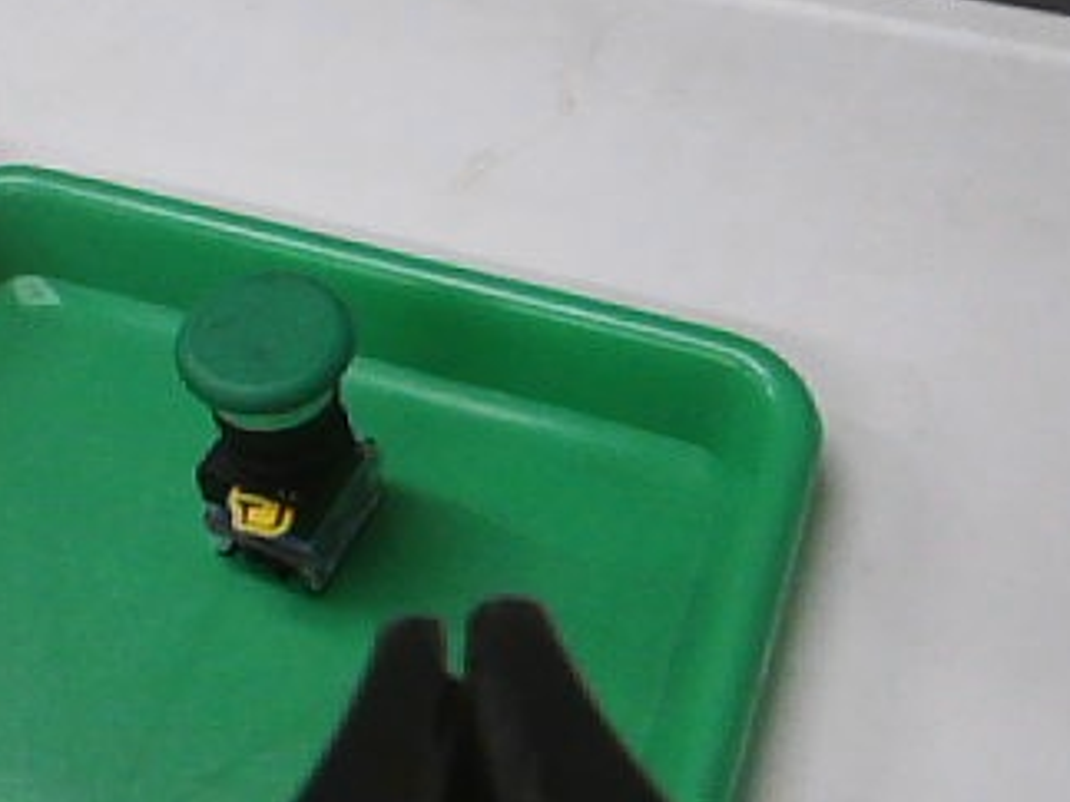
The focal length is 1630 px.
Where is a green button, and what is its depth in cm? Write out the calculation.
Position in the image: (269, 343)
Edges: (177, 344), (352, 344)
Apparent size = 352 - 177 = 175 px
Real size ≈ 3.7 cm
Distance = focal length × real size / apparent size = 1630 × 3.7 / 175 = 34.5 cm
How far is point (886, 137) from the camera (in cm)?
49.5
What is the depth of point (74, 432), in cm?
42.6
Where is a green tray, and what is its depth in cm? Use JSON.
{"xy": [4, 724], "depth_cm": 37.1}
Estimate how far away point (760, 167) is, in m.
0.487
